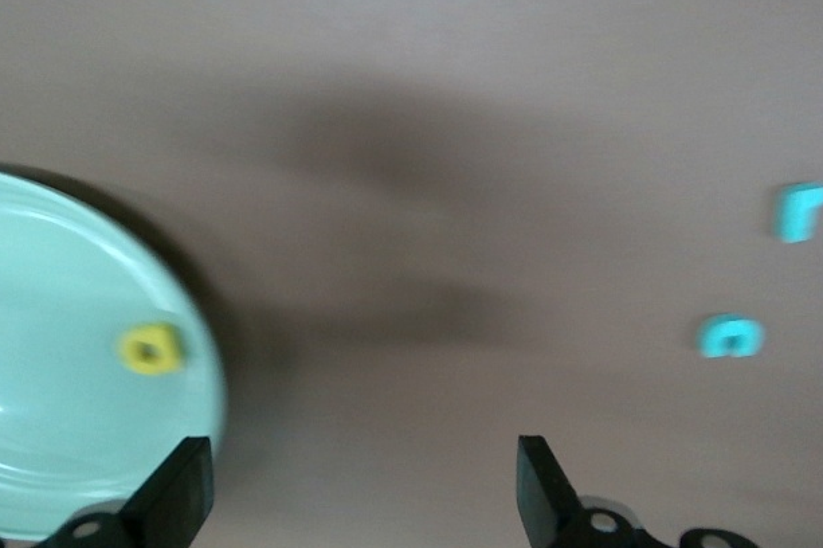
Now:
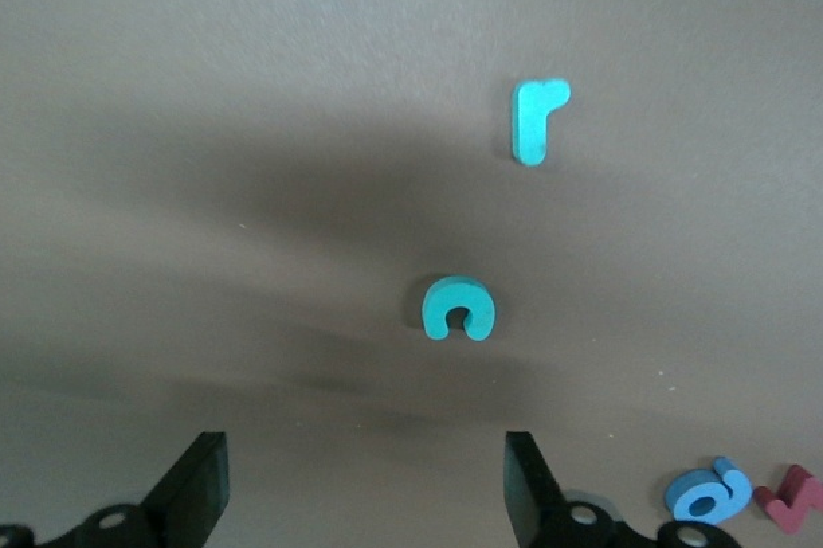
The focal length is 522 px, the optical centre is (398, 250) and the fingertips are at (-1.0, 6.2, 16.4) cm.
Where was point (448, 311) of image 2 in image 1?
[727, 339]
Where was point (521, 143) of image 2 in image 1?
[788, 229]
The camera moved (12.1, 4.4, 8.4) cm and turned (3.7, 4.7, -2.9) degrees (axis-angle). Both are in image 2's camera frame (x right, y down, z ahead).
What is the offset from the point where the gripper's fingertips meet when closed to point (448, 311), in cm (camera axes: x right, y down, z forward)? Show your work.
In image 1: (727, 339)
Lens distortion: small
Without the rotation = (727, 339) rotated by (-3.7, -4.7, 2.9) degrees = (669, 384)
Shift in x = 669 - 448 = 221 px
Pixels from centre = 669 - 398 = 271 px
Depth = (focal length × move right - pixels from centre × move ahead) / shift = (522 × 12.1 - 271 × 8.4) / 221 = (6316.2 - 2276.4) / 221 = 4039.8 / 221 = 18.3 cm
Right of the camera = (x - centre x) × depth / focal length = (448 - 398) × 18.3 / 522 = 1.8 cm
Down from the camera = (y - centre y) × depth / focal length = (311 - 250) × 18.3 / 522 = 2.1 cm
From the fingertips = (right, down, depth) - fingertips = (1.8, 2.1, 18.3) - (-1.0, 6.2, 16.4) = (2.8, -4.1, 1.9) cm
Would the fingertips close on that exact spot? no
